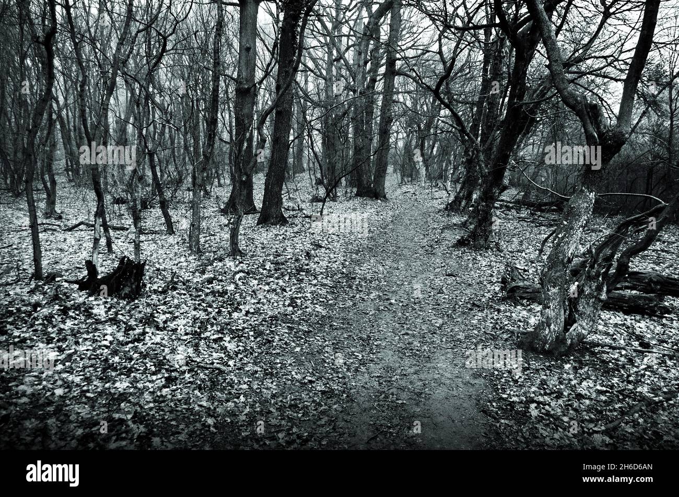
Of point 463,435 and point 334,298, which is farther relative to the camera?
point 334,298

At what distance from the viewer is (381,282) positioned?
760cm

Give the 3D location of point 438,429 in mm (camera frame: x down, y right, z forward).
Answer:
(1856, 1019, 3475)

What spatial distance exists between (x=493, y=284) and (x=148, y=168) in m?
26.7

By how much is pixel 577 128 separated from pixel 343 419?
19559 mm

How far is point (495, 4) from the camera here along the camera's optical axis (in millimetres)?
6742

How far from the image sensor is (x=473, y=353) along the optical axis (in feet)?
16.2

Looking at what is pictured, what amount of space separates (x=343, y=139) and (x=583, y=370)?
1565 centimetres

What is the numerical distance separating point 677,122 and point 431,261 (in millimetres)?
13132

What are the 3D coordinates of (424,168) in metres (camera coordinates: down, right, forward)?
(-6.97, 7.40, 29.41)

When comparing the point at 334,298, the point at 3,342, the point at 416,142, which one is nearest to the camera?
the point at 3,342

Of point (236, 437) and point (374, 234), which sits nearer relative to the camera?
point (236, 437)

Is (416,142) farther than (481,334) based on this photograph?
Yes

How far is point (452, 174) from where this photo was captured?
24.1 meters

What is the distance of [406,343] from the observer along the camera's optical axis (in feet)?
17.0

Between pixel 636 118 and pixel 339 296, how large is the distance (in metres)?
23.7

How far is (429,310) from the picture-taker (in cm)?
634

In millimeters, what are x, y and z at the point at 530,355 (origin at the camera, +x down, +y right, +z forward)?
(1499, 2673, 4750)

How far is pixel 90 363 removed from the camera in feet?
12.7

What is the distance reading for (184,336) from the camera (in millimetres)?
4691

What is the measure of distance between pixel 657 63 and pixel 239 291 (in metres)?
12.1

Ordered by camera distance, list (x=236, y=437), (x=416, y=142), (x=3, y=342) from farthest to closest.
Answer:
(x=416, y=142) > (x=3, y=342) > (x=236, y=437)

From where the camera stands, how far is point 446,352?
16.3 ft
